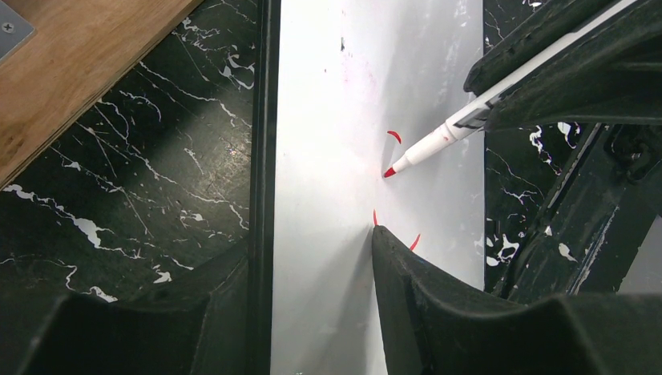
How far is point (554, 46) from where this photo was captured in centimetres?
10.6

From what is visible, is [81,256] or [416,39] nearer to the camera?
[416,39]

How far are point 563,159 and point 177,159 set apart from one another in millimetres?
405

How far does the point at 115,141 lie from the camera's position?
28.0 centimetres

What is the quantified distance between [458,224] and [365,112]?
146 millimetres

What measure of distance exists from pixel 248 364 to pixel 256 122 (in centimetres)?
6.9

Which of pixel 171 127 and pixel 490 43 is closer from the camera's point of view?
pixel 171 127

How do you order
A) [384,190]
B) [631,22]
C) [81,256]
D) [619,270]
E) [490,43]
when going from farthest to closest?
[619,270] > [490,43] > [81,256] > [384,190] > [631,22]

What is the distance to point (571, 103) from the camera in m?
0.12

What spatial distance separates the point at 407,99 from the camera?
0.18 metres

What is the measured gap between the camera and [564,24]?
10.4 cm

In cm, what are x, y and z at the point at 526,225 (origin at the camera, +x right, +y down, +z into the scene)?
(21.1, 4.1, 37.3)

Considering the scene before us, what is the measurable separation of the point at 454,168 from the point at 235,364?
0.21 metres

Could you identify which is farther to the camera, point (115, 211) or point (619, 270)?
point (619, 270)

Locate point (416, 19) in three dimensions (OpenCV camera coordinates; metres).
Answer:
(0.046, -0.091, 0.189)

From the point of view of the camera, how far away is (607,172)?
403 mm

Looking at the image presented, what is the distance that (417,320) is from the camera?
7.5 centimetres

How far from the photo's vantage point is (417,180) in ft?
0.63

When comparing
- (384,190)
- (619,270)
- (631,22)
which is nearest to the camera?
(631,22)

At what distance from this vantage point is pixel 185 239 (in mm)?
289

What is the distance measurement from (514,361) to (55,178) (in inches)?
13.01

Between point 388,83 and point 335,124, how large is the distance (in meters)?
0.05

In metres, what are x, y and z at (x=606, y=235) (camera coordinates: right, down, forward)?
(0.318, 0.055, 0.398)
